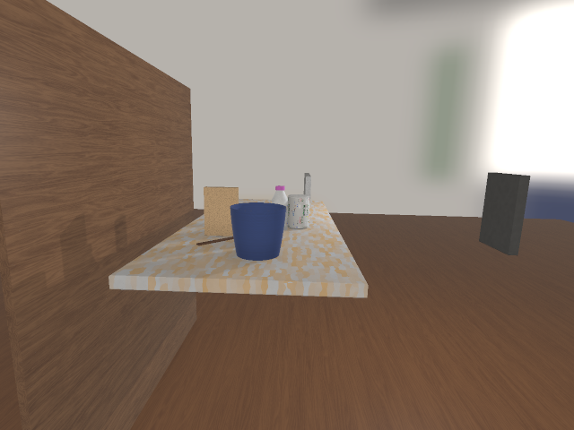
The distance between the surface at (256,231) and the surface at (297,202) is 36.0 centimeters.
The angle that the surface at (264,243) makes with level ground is 82°.
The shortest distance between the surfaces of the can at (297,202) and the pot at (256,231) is 23.1 centimeters.
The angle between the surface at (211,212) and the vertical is 0°.
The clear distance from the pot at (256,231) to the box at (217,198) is 11.8 centimeters.
